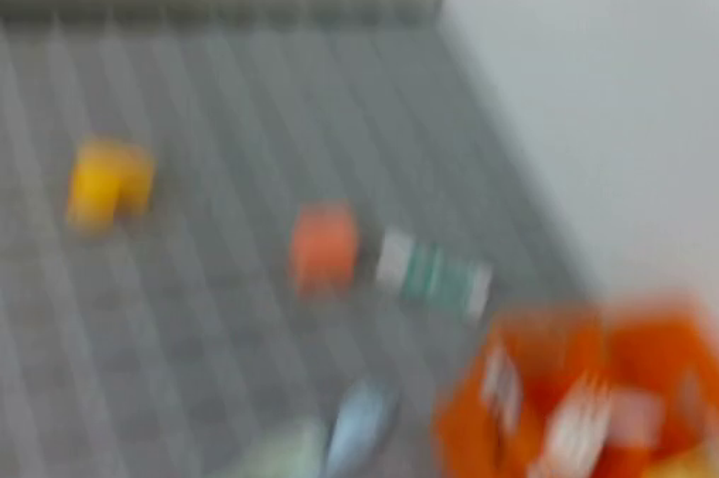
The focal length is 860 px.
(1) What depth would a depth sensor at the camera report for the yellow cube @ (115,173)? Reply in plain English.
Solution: 56.9 cm from the camera.
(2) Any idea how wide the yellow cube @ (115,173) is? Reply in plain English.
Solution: Somewhere near 5.1 cm.
